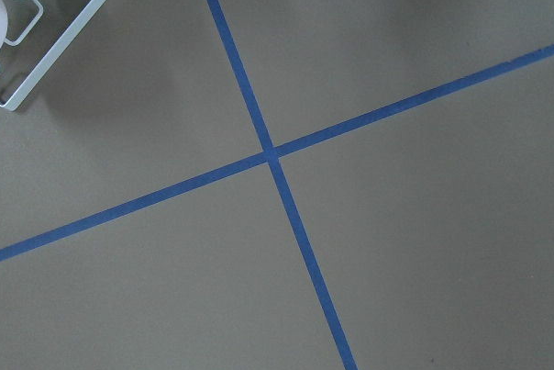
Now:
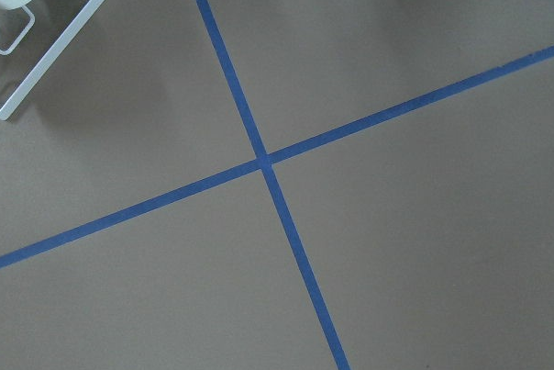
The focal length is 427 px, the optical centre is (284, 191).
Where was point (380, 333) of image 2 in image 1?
[385, 327]
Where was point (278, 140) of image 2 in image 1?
[285, 134]
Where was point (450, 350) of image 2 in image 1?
[456, 345]
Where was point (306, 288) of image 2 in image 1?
[312, 282]
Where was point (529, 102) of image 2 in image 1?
[537, 97]
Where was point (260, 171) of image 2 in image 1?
[266, 164]
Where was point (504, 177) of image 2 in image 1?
[512, 172]
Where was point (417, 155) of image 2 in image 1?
[424, 149]
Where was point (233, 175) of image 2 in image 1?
[239, 168]
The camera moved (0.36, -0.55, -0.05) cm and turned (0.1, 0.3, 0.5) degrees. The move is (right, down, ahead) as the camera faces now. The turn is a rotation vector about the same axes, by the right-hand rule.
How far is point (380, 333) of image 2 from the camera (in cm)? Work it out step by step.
Same point in image 1: (385, 327)
Lens distortion: small
Without the rotation = (385, 327) rotated by (-0.1, -0.3, -0.5) degrees = (384, 327)
Shift in y = 327 − 333 = -6 px, too small to triangulate
Depth by eye ≈ 37.3 cm
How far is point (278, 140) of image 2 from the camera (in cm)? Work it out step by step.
Same point in image 1: (285, 134)
Lens distortion: small
Without the rotation = (285, 134) rotated by (-0.1, -0.3, -0.5) degrees = (282, 135)
Shift in y = 135 − 140 = -5 px, too small to triangulate
Depth by eye ≈ 38.5 cm
